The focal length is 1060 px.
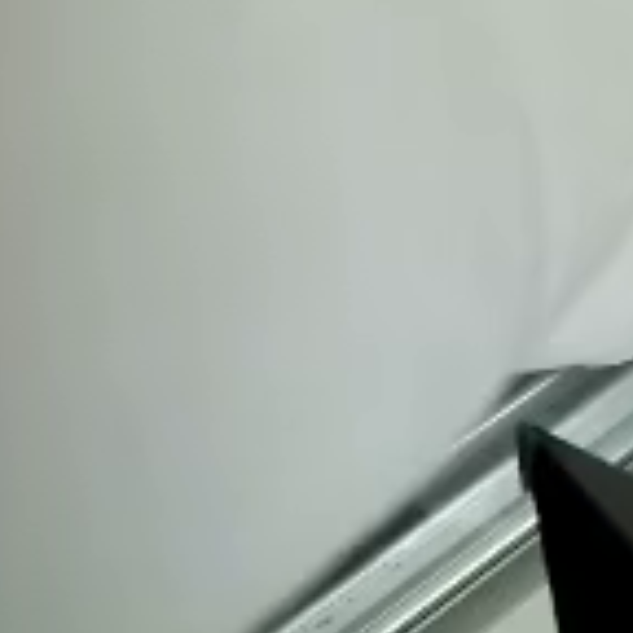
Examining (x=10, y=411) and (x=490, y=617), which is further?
(x=490, y=617)

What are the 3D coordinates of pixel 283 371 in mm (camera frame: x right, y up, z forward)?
(-7, -12, 230)

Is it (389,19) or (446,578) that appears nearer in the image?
(389,19)

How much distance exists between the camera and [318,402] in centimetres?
23.7

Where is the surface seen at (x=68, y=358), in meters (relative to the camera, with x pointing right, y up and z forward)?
(-0.049, -0.008, 0.205)

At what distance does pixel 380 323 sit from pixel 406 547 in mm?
73

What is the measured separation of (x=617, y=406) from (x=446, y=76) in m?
0.110

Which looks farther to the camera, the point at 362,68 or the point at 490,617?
the point at 490,617

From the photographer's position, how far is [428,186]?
0.750ft

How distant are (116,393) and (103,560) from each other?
1.67 inches

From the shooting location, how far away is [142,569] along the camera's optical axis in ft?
0.776

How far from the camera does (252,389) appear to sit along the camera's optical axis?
0.228 meters

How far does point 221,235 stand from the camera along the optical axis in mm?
210

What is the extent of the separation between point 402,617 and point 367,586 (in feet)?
0.043

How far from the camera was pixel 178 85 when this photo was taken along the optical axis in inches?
7.54

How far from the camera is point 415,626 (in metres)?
0.274

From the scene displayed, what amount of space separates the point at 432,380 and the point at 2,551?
0.105 m

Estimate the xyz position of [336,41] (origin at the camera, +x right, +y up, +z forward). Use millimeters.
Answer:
(4, 53, 203)

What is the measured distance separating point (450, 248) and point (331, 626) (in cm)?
10.8

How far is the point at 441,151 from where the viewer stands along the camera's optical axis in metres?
0.227

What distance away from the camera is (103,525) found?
22.6cm
